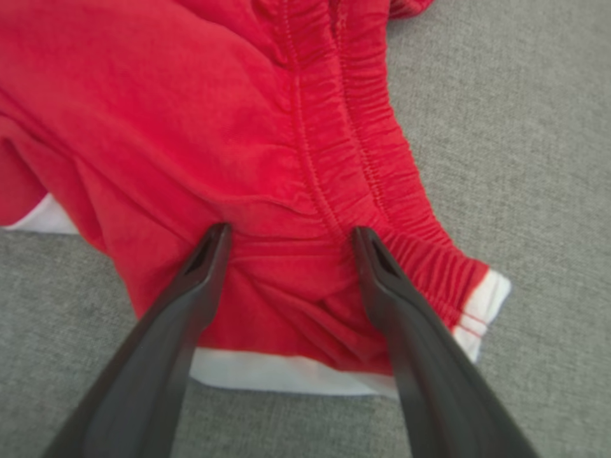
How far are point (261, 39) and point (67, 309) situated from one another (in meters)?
0.09

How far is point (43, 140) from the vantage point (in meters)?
0.08

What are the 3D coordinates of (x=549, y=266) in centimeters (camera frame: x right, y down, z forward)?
(8.4, 1.3, 11.1)

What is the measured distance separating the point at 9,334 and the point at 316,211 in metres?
0.08

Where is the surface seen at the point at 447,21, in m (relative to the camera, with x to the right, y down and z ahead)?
(0.053, -0.078, 0.115)

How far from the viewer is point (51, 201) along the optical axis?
79 millimetres

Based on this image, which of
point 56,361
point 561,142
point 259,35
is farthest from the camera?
point 561,142

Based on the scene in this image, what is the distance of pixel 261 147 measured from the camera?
0.293 ft

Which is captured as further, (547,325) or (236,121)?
(547,325)

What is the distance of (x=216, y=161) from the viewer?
8.5cm

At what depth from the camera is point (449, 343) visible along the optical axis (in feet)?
0.22

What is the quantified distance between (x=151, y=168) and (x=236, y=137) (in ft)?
0.08

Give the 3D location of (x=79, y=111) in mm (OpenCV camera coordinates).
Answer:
(-63, -33, 79)

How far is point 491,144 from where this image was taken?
111 mm

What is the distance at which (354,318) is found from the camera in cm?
8.8

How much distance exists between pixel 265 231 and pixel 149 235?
1.25 inches

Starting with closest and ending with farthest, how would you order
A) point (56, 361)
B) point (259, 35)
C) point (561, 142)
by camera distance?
point (56, 361) < point (259, 35) < point (561, 142)

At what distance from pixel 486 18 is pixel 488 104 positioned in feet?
0.13

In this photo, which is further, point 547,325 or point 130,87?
point 547,325

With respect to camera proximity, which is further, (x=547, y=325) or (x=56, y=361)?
(x=547, y=325)

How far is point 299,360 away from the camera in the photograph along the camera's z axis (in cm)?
8.6

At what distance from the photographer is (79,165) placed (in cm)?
7.8

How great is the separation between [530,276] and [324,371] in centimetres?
7.7
